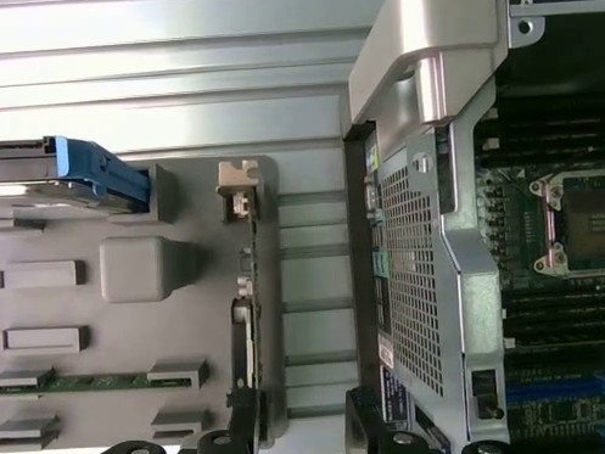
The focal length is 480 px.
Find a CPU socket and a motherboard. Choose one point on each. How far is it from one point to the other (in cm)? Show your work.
CPU socket: pixel (603, 213), depth ≈ 33.8 cm
Motherboard: pixel (572, 168), depth ≈ 33.7 cm
Offset in the image plane ≈ 3.9 cm
Depth offset = 33.8 − 33.7 = 0.1 cm
Straight-line distance = √(offset in the image plane² + depth offset²) = √(3.9² + 0.1²) = 3.9 cm
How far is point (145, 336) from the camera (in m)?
0.348
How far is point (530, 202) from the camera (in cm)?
33.7
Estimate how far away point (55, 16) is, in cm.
35.0
